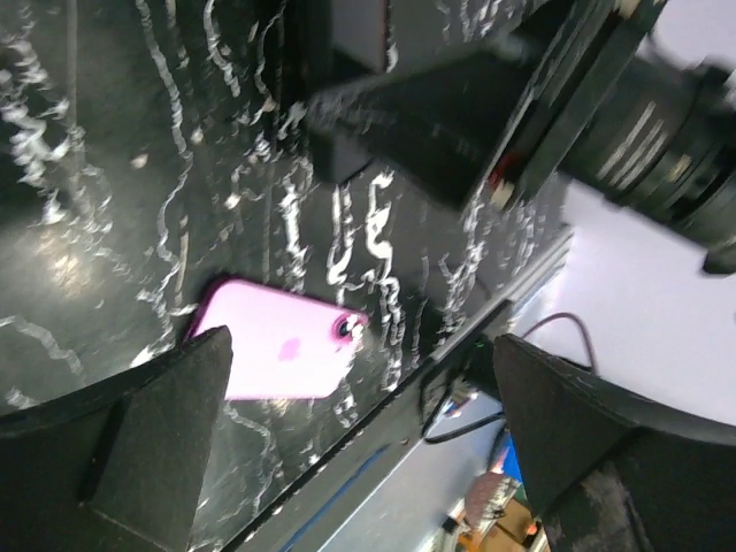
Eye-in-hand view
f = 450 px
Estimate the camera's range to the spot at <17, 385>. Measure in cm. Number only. 18
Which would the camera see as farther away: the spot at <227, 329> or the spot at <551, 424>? spot at <227, 329>
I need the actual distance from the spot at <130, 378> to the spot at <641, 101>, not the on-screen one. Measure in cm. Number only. 19
